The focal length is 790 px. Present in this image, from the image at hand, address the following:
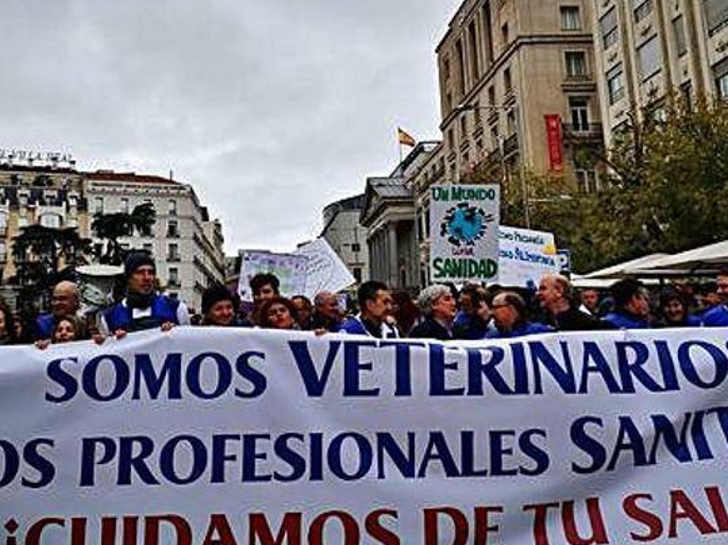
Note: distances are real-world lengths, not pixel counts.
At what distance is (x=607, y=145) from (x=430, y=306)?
1576 inches

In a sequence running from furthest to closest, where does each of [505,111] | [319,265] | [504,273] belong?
[505,111], [504,273], [319,265]

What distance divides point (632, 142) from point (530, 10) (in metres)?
25.9

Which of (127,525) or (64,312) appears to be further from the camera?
(64,312)

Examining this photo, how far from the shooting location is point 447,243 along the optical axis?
11436mm

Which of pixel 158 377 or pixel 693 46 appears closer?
pixel 158 377

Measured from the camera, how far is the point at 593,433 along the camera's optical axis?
4712 mm

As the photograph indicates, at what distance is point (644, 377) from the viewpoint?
4.90 meters

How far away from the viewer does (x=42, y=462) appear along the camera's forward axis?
4373 millimetres

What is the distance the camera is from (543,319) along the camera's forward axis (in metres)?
7.02

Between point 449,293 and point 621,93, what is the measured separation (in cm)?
3932

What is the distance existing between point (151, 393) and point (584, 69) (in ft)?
175

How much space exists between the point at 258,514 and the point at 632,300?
129 inches

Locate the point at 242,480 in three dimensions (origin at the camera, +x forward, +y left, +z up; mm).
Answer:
(4410, 683, -1171)

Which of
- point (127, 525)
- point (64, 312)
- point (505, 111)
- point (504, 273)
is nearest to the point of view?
point (127, 525)

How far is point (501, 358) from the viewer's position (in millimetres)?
4846

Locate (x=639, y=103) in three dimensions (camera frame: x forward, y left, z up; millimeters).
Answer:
(40079, -13945, 8580)

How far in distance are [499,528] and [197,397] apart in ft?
6.17

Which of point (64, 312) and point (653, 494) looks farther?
point (64, 312)

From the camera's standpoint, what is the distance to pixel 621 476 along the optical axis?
4.63 metres

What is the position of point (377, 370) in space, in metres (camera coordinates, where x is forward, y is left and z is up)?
(4.75, -0.08, -0.59)

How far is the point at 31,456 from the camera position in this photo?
14.4ft

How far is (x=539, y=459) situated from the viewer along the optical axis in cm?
463
